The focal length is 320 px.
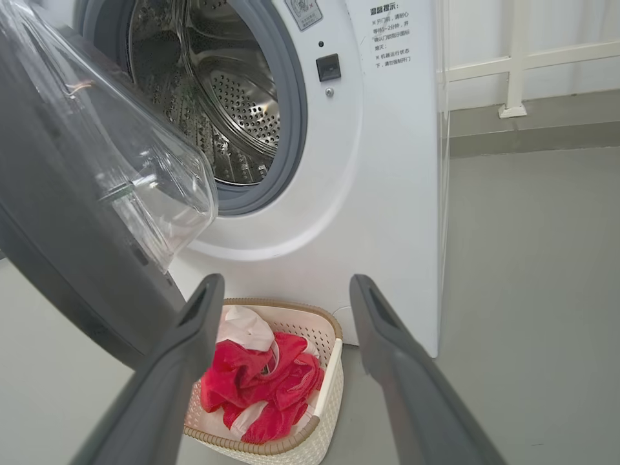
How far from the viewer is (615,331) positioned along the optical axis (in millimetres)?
532

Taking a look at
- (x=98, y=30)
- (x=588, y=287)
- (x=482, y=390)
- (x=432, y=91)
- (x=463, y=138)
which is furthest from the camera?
(x=463, y=138)

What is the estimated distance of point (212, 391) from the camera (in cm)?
42.9

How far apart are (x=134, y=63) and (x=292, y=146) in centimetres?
24.7

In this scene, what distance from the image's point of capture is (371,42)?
295mm

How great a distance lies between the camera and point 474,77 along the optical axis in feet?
3.614

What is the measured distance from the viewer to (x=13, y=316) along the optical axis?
0.995 meters

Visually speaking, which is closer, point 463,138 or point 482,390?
point 482,390

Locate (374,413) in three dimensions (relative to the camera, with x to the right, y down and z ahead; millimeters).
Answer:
(103, 291, 500)

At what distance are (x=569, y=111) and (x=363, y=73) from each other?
1051mm

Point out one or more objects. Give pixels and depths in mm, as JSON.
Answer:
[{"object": "clothes", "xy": [263, 388], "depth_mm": 477}, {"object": "machine", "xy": [380, 194], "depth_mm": 381}, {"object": "basket", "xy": [332, 381], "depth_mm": 410}]

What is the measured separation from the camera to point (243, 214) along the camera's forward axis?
1.624 feet

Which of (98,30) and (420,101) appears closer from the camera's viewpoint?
(420,101)

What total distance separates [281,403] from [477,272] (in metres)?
0.491

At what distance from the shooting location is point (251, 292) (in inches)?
22.87

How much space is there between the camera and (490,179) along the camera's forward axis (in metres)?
0.979

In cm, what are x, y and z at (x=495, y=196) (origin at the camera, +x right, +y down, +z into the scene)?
(48.9, -9.3, 90.0)

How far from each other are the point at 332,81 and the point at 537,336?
0.534m
